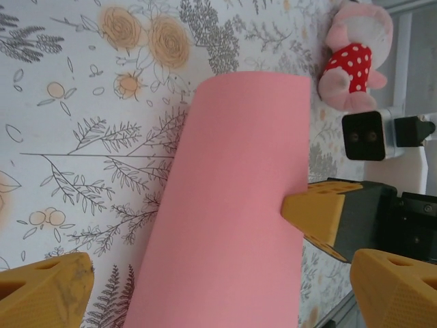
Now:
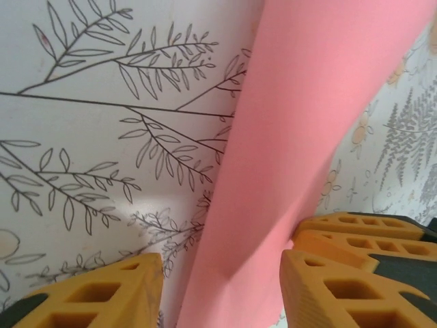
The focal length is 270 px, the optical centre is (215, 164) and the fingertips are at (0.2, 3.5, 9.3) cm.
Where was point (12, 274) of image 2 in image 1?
[62, 233]
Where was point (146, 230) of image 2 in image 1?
[119, 214]
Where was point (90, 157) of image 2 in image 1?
[92, 178]
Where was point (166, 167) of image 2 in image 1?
[125, 182]
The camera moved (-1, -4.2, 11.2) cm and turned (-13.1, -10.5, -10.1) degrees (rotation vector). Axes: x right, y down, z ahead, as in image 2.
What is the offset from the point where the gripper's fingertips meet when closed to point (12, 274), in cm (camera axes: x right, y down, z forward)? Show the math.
Match in image 1: (62, 233)
Lens distortion: small
Corrected for the turn = (62, 233) rotated by (13.1, 10.5, 10.1) degrees = (121, 146)
Shift in y = 146 - 274 = -128 px
Pixels from centre = 146 - 164 = -18 px
Depth = (focal length * move down - pixels from centre * move ahead) / shift = (270 * (-4.2) - (-18) * 11.2) / (-128) = (-1134 - (-201.6)) / (-128) = -932.4 / (-128) = 7.3 cm
Right of the camera = (x - centre x) * depth / focal length = (12 - 215) * 7.3 / 270 = -5.5 cm
Down from the camera = (y - centre y) * depth / focal length = (274 - 164) * 7.3 / 270 = 3.0 cm
Offset = (right, down, depth) - fingertips = (-5.5, 3.0, 7.3) - (0.2, 3.5, 9.3) = (-5.7, -0.5, -2.0) cm
Between the fingers? no
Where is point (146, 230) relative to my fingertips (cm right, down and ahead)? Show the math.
Match in image 1: (119, 214)
Lens distortion: small
Corrected for the turn = (119, 214) rotated by (13.1, 10.5, 10.1) degrees = (171, 139)
Shift in y = 139 - 230 = -91 px
Pixels from centre = 139 - 164 = -25 px
Depth = (focal length * move down - pixels from centre * move ahead) / shift = (270 * (-4.2) - (-25) * 11.2) / (-91) = (-1134 - (-280)) / (-91) = -854 / (-91) = 9.4 cm
Right of the camera = (x - centre x) * depth / focal length = (146 - 215) * 9.4 / 270 = -2.4 cm
Down from the camera = (y - centre y) * depth / focal length = (230 - 164) * 9.4 / 270 = 2.3 cm
Offset = (right, down, depth) - fingertips = (-2.4, 2.3, 9.4) - (0.2, 3.5, 9.3) = (-2.6, -1.2, 0.1) cm
Between the fingers? maybe
